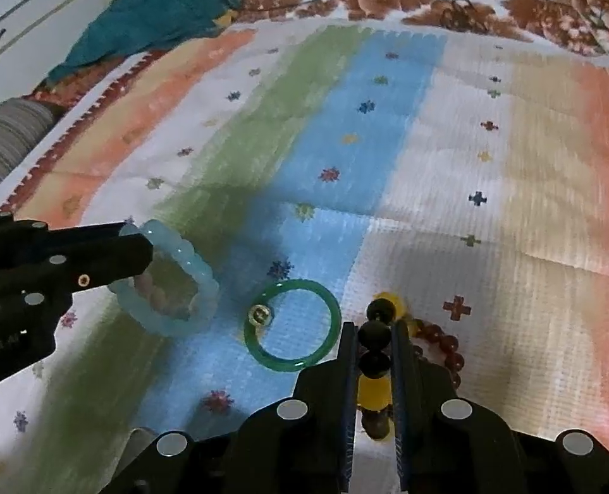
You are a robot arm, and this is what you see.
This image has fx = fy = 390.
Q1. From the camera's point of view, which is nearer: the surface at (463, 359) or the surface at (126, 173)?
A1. The surface at (463, 359)

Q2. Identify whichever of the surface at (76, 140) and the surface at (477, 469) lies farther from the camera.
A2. The surface at (76, 140)

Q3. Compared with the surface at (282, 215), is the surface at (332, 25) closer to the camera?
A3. No

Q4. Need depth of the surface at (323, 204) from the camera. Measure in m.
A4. 0.350 m

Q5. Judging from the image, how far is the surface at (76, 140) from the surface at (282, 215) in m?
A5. 0.443 m

